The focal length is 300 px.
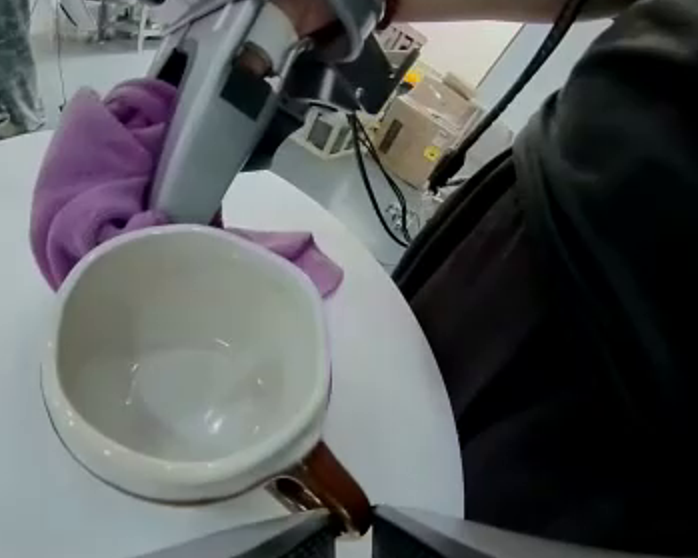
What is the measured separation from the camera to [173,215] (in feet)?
0.352

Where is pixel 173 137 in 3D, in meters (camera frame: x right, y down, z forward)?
(-0.058, -0.051, 0.095)

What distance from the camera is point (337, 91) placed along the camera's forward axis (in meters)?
0.154

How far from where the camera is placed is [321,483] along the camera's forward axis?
0.090 m

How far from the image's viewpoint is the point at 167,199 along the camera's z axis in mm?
102

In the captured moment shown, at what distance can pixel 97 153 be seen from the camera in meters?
0.096

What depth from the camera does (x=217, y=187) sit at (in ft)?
0.377

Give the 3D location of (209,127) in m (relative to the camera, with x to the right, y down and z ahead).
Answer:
(-0.047, -0.055, 0.101)

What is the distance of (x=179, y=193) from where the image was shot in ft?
0.343

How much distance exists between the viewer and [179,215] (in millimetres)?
109

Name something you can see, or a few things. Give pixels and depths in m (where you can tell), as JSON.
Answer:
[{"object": "mug", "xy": [189, 361]}, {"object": "brown handle", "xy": [327, 481], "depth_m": 0.090}]
